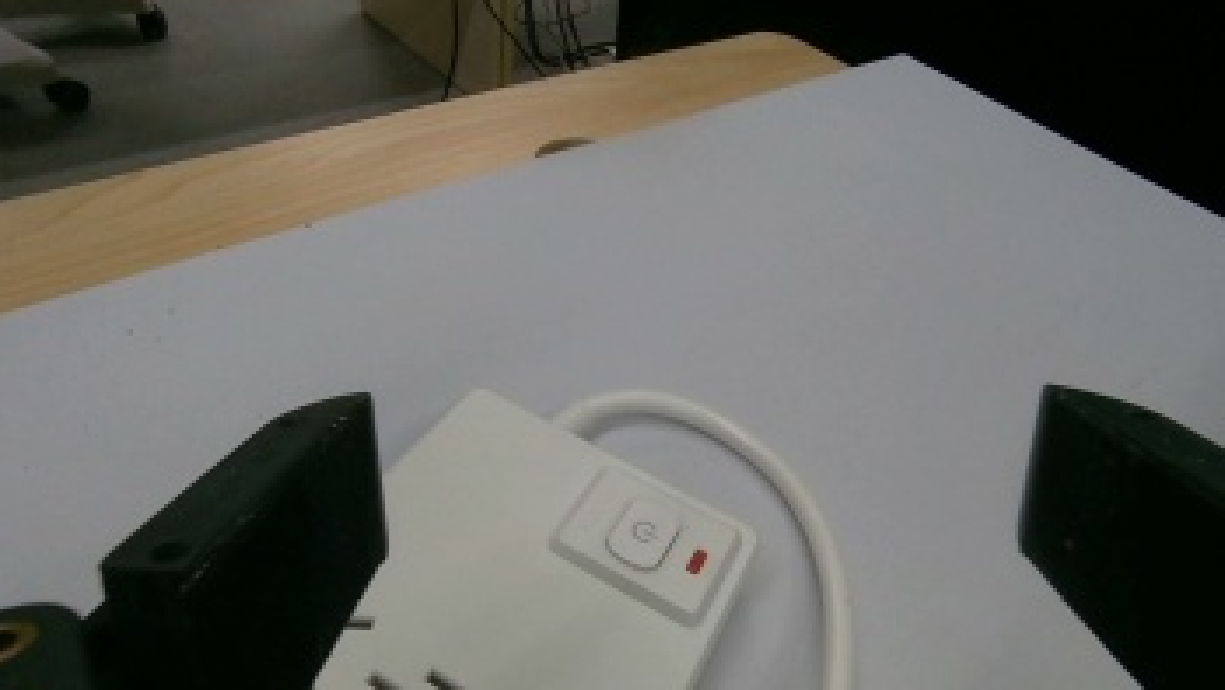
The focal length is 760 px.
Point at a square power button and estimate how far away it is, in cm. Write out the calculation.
Pixel: (652, 541)
Edges: (577, 507), (718, 577)
Size in the image = √((718 - 577)² + (577 - 507)²) = 157 px
Actual size ≈ 3.6 cm
Depth = focal length · actual size / size in the image = 760 · 3.6 / 157 = 17.4 cm
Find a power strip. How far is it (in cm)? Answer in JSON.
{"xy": [505, 677], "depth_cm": 15.0}
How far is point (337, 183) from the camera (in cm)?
33.2
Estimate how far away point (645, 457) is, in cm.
22.5
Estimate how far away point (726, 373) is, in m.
0.256
